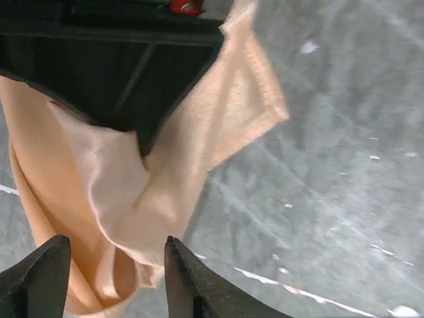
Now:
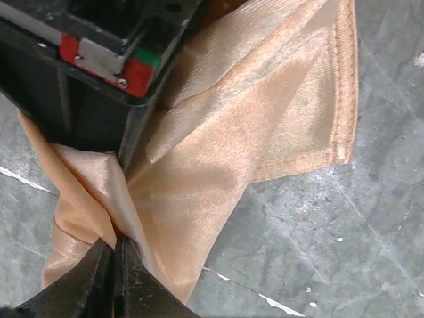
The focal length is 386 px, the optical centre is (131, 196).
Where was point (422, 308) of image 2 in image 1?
[379, 259]
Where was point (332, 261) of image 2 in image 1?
[287, 226]
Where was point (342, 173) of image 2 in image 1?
[272, 148]
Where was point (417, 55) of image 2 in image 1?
[301, 46]
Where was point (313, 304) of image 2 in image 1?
[282, 270]
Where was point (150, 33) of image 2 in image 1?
moved
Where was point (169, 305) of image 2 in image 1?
on the gripper
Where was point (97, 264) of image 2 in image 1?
on the gripper
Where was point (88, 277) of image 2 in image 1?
on the gripper
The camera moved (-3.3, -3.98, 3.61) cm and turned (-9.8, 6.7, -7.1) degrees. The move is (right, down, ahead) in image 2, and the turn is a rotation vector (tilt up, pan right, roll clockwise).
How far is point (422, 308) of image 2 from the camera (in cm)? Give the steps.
Match in image 1: (379, 259)
Lens distortion: too large to triangulate
Depth by eye ≈ 17.2 cm
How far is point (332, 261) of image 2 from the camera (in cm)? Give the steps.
Match in image 1: (287, 226)
Lens distortion: small
Without the rotation = (287, 226) rotated by (9.8, -6.7, 7.1) degrees = (236, 176)
Disparity in x = 236 - 332 = -96 px
Pixels from centre = 236 - 131 = 105 px
Depth = (focal length · move right - pixels from centre · move ahead) / disparity = (386 · (-3.3) - 105 · 3.61) / (-96) = (-1273.8 - 379.05) / (-96) = -1652.85 / (-96) = 17.2 cm
